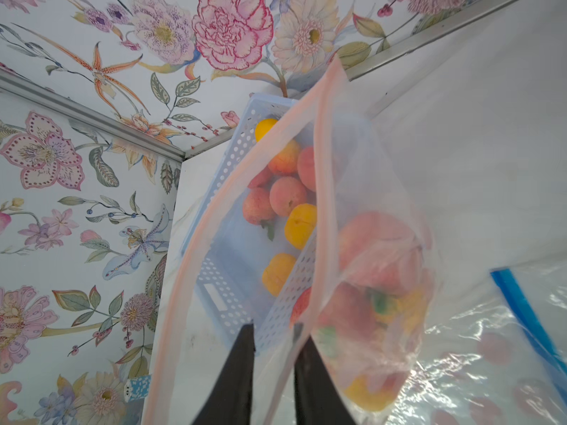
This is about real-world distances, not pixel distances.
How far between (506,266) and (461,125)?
15.4 centimetres

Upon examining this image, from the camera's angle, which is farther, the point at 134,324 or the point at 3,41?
the point at 134,324

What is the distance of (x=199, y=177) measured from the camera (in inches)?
25.17

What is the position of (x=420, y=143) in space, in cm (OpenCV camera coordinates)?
(17.8, -8.4, 31.8)

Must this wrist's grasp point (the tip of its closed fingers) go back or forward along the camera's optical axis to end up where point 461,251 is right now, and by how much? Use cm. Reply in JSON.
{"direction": "forward", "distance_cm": 17.3}

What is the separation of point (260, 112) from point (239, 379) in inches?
17.09

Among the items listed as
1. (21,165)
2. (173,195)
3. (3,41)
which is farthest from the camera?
(173,195)

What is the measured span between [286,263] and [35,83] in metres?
0.67

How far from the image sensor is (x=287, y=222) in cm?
38.9

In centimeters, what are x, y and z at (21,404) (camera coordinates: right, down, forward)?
(-53.0, 36.3, 46.5)

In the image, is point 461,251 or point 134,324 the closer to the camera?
point 461,251

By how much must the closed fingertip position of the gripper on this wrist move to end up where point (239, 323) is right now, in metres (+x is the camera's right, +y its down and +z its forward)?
(-0.067, 0.117, 0.284)

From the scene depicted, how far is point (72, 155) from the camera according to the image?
555mm

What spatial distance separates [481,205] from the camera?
26.8 centimetres

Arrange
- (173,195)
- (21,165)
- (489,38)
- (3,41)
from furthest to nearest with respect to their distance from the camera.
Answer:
1. (173,195)
2. (21,165)
3. (3,41)
4. (489,38)

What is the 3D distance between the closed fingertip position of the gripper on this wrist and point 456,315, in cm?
25.4

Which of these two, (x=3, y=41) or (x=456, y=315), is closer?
(x=456, y=315)

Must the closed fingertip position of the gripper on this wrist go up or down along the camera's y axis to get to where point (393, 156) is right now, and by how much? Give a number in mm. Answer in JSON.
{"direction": "up", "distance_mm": 121}

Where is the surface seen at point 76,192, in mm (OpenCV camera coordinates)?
(-513, -47, 559)

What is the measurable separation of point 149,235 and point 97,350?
28.9cm

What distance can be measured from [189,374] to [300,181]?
1.474 ft

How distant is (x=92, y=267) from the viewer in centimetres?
57.7

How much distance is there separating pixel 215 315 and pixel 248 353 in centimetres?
32.8

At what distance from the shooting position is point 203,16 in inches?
14.41

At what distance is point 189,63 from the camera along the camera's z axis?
445 millimetres

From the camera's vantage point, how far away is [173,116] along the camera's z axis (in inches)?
23.08

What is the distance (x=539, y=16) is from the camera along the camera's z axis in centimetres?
27.0
